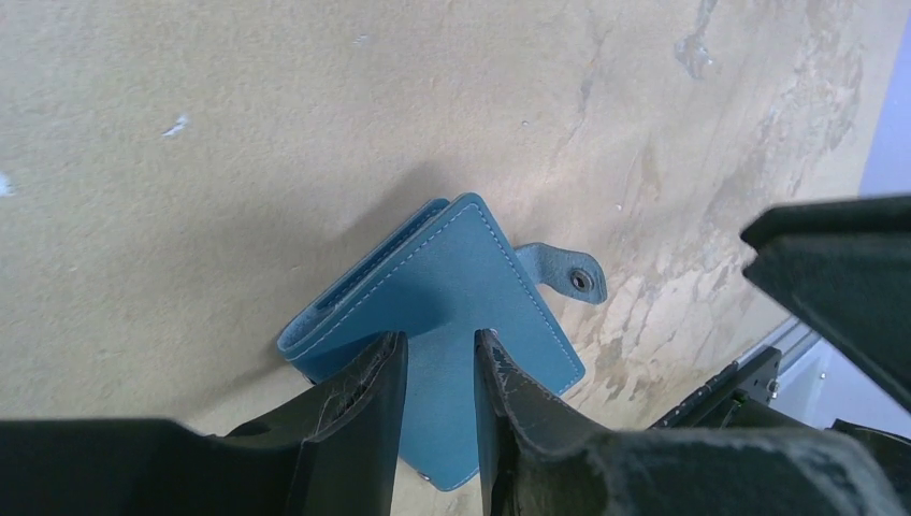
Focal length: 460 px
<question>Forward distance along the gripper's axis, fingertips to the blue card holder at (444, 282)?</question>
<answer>0.6 inches</answer>
